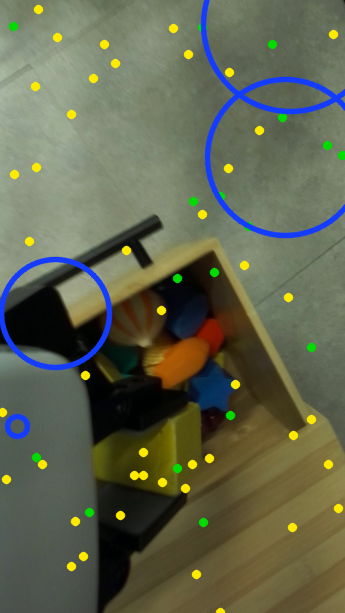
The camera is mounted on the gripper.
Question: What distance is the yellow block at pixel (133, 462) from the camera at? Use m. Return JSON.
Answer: {"value_m": 0.147}

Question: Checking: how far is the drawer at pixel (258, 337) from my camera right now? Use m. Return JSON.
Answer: {"value_m": 0.224}

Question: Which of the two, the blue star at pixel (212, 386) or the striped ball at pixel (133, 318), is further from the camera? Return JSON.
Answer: {"value": "blue star"}

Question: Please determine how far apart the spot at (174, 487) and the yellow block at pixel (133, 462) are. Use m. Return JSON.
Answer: {"value_m": 0.020}

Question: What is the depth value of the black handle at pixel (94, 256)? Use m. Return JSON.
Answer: {"value_m": 0.261}

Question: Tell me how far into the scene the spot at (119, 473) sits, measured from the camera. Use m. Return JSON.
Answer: {"value_m": 0.149}

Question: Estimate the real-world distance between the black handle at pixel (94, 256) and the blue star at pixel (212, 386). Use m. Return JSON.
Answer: {"value_m": 0.154}

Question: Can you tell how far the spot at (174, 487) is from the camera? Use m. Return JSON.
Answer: {"value_m": 0.143}

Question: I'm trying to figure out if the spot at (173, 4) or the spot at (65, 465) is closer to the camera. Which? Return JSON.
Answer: {"value": "spot at (65, 465)"}

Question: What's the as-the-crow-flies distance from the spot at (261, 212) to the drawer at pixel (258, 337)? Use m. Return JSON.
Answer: {"value_m": 0.193}

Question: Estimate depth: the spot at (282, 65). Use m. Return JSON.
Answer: {"value_m": 0.354}

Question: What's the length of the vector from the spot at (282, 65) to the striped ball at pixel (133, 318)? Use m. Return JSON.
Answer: {"value_m": 0.304}

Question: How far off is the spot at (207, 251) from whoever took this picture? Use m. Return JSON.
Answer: {"value_m": 0.210}

